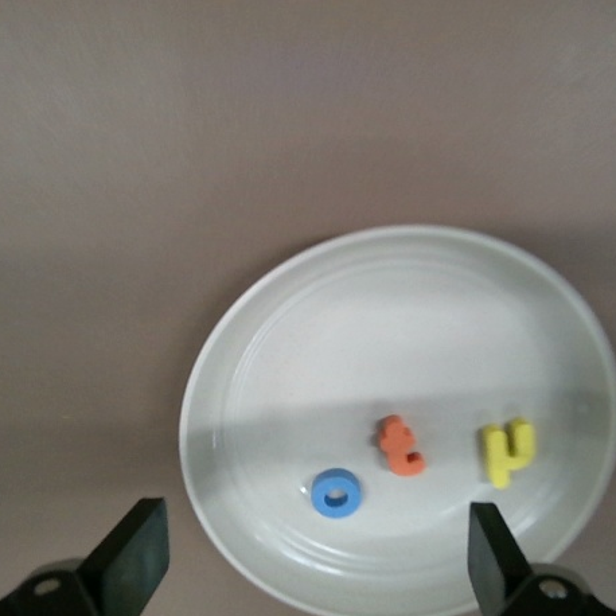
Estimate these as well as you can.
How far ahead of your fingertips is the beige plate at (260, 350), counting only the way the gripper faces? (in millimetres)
That'd be 78 millimetres.

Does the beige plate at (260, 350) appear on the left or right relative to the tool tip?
I'm going with left.

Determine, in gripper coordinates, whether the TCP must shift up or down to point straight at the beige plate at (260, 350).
Move up.

